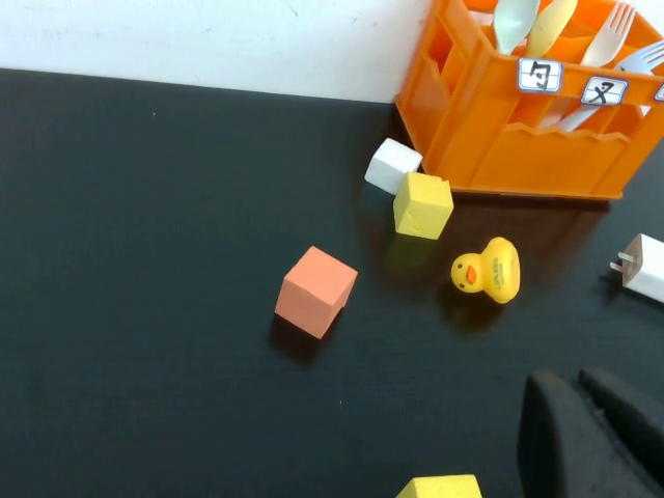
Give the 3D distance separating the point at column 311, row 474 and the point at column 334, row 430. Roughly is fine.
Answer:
0.03m
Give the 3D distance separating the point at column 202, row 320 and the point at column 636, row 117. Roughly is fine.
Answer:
0.42m
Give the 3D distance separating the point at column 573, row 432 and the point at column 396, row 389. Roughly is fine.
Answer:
0.33m
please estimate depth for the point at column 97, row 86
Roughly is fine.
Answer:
0.56m
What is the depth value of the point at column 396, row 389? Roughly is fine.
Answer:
0.41m
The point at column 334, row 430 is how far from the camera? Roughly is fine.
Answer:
0.38m
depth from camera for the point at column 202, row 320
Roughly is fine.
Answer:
0.41m
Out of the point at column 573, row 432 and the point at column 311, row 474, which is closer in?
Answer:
the point at column 573, row 432
